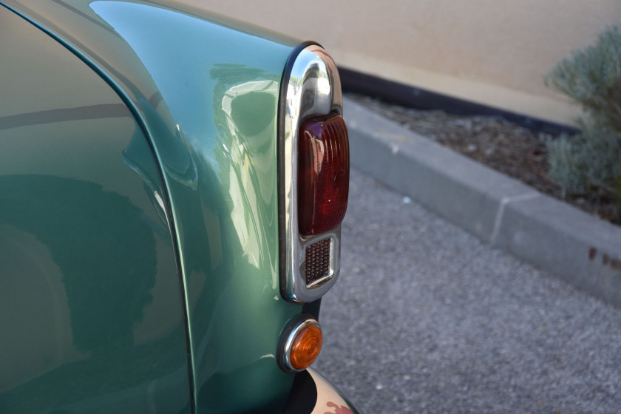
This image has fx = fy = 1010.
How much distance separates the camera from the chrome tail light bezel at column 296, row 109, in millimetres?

996

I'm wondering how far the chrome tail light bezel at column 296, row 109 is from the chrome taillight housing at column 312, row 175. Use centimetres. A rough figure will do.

7

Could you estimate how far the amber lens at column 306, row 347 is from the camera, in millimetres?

1062

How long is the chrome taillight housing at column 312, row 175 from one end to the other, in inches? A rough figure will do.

10

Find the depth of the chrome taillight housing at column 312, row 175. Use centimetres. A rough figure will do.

102

